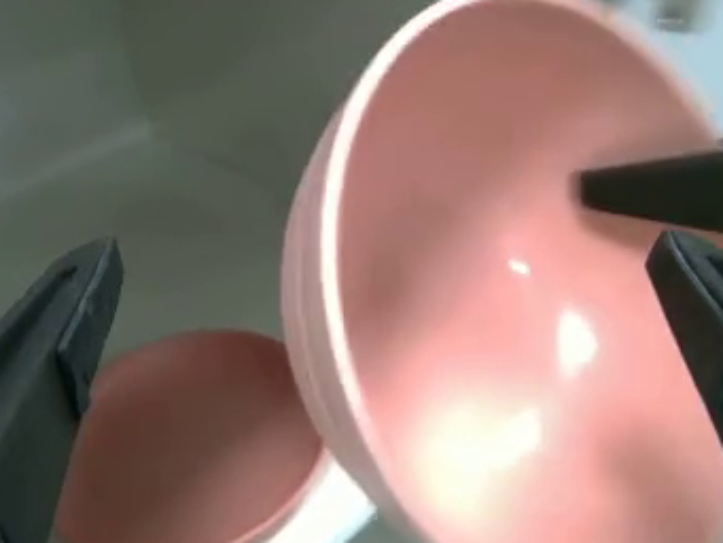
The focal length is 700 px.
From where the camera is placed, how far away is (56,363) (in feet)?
0.325

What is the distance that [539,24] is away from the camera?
0.177 metres

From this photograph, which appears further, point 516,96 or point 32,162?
point 32,162

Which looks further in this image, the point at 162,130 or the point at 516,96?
the point at 162,130

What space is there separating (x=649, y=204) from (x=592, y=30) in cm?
4.9

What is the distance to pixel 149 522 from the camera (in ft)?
1.150

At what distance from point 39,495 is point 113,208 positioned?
0.588 m

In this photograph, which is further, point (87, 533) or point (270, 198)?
point (270, 198)

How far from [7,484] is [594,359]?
169 millimetres

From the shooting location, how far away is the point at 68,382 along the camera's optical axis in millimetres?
102

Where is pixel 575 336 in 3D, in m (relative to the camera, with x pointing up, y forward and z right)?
(-0.020, 0.212, 0.065)

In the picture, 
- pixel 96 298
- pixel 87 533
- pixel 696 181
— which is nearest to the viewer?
pixel 96 298

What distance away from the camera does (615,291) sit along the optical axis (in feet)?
0.693

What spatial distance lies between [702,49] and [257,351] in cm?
28.9

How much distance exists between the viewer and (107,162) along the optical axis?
0.705m

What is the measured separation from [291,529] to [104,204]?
0.401m

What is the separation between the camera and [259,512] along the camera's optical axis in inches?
14.12

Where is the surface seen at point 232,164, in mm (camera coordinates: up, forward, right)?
(98, 646, -118)

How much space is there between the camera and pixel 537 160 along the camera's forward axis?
21.1 cm

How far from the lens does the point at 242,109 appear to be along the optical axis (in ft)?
1.952

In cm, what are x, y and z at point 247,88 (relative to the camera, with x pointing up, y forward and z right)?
(15.0, 58.0, -9.3)

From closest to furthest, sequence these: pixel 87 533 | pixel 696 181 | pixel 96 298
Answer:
pixel 96 298 → pixel 696 181 → pixel 87 533

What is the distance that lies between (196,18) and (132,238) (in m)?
0.190
